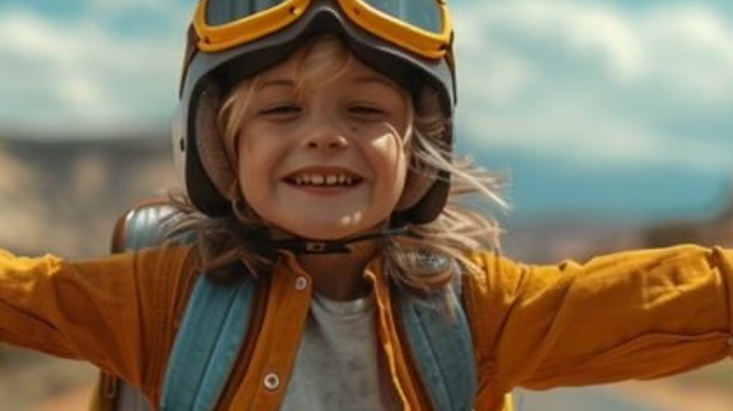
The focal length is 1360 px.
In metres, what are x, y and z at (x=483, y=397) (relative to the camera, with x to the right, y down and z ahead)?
(0.26, 0.43, 3.02)

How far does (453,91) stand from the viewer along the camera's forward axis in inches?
121

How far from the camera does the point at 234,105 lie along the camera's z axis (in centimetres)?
297

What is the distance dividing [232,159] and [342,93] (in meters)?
0.34

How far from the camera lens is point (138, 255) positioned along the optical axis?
302 centimetres

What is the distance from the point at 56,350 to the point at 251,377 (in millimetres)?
476

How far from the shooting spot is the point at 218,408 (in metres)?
2.81

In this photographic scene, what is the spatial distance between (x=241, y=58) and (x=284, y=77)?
4.2 inches

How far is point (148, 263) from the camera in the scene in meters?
3.02

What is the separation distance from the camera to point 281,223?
2885 mm

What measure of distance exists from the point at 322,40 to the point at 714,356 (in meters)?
1.06

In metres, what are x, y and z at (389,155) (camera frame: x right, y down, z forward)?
(0.05, -0.10, 2.89)

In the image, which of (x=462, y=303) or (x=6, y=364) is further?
(x=6, y=364)

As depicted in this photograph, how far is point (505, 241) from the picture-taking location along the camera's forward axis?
3288 millimetres

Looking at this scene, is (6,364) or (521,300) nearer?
(521,300)

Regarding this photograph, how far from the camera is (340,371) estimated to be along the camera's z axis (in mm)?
2864

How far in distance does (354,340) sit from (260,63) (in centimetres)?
63

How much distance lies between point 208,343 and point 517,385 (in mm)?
704

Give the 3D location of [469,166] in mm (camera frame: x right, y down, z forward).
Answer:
(244, -93, 3258)

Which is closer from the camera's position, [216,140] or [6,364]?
[216,140]

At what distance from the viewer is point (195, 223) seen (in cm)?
314
